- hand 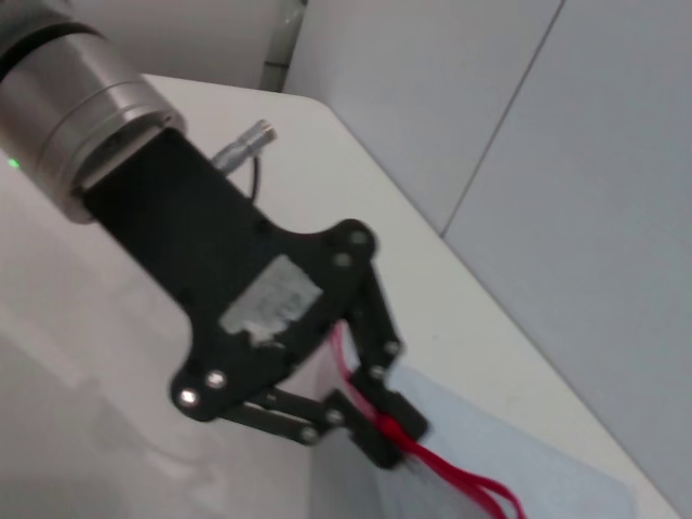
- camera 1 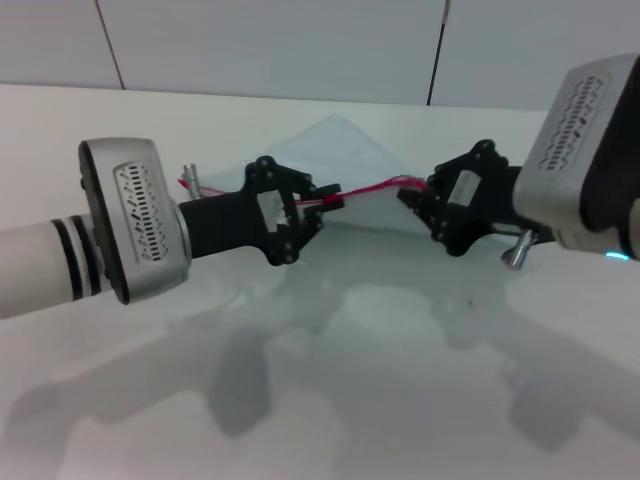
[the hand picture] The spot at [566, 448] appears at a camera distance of 0.436m.
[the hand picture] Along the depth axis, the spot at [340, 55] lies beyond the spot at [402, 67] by 0.103m.
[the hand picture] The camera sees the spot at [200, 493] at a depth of 0.319m.
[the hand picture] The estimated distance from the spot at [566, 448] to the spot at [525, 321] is 0.121m.
